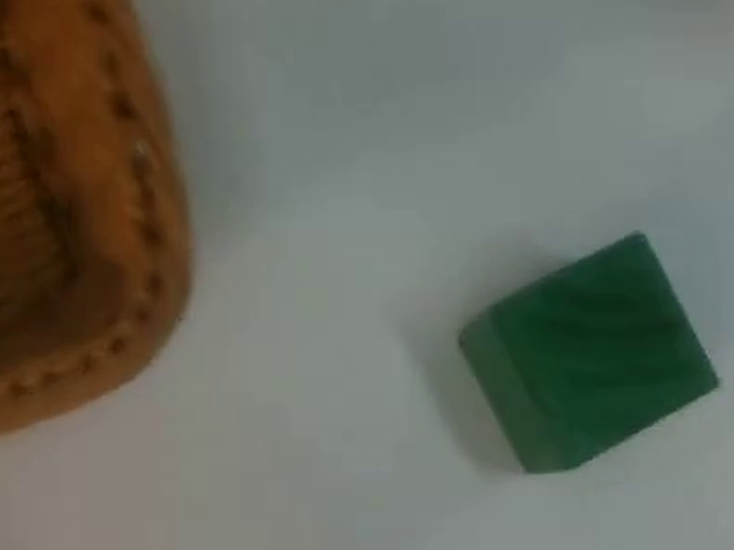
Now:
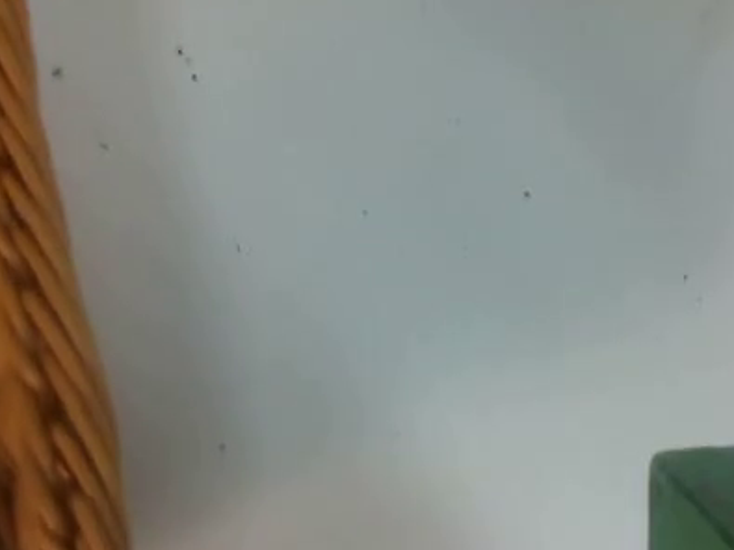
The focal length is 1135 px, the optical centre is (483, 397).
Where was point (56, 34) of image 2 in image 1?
out of view
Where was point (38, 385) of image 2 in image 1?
[108, 88]
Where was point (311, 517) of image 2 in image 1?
[311, 231]
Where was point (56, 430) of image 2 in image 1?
[126, 121]
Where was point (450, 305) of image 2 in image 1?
[408, 57]
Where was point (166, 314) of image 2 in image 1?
[178, 73]
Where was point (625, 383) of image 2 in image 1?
[554, 115]
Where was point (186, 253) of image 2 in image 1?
[190, 22]
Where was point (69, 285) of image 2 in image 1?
[123, 12]
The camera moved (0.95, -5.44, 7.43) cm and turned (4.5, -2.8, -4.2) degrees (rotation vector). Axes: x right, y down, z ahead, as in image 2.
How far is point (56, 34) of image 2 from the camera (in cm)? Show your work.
Match in image 1: out of view, so can't triangulate
Depth by eye: about 27.9 cm
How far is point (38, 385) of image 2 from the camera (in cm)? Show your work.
Match in image 1: (108, 88)
Lens distortion: small
Corrected for the turn = (108, 88) rotated by (-4.5, 2.8, 4.2) degrees = (194, 162)
Parallax in y = 162 - 385 = -223 px
Pixels from centre = 162 - 397 = -235 px
Depth = (focal length * move down - pixels from centre * move ahead) / parallax = (1135 * (-5.44) - (-235) * 7.43) / (-223) = (-6174.4 - (-1746.05)) / (-223) = -4428.35 / (-223) = 19.9 cm
